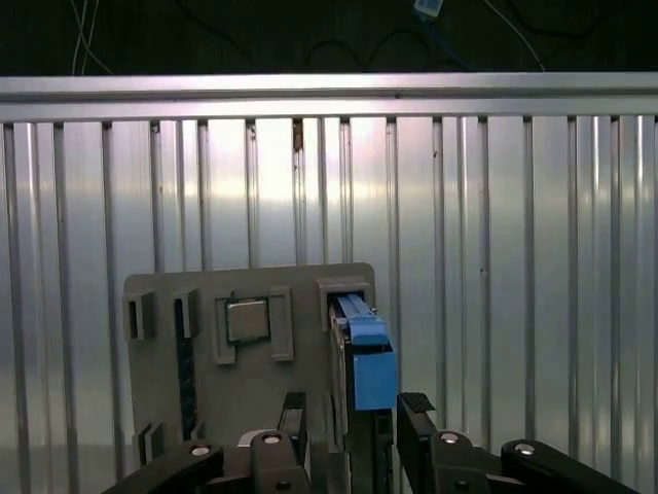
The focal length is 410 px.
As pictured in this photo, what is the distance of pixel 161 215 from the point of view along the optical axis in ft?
1.13

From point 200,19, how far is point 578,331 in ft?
3.99

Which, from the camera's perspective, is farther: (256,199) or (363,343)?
(256,199)

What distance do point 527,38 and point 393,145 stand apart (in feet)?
3.63

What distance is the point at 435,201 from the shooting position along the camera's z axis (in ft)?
1.16

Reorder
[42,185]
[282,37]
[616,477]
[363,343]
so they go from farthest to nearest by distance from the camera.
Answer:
1. [282,37]
2. [616,477]
3. [42,185]
4. [363,343]

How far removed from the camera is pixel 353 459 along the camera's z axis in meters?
0.20

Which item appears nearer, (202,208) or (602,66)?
(202,208)

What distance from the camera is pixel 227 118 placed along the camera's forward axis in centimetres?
34.4

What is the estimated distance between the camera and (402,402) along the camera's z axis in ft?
0.49

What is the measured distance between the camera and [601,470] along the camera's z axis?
36.1cm

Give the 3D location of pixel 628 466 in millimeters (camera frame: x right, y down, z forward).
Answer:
(271, 192, 362)

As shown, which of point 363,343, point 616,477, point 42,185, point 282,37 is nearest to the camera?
point 363,343

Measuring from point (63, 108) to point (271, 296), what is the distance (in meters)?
0.23

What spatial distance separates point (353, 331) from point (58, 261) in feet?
0.92

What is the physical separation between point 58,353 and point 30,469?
102mm

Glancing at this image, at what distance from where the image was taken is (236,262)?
344mm

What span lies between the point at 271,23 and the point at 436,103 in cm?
98.2

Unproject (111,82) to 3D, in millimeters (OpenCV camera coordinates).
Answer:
(-179, -141, 335)

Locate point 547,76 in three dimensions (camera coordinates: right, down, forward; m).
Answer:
(0.190, -0.152, 0.348)

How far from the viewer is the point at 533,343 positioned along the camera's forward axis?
1.176ft

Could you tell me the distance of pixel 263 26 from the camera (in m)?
1.14

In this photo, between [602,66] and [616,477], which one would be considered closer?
[616,477]
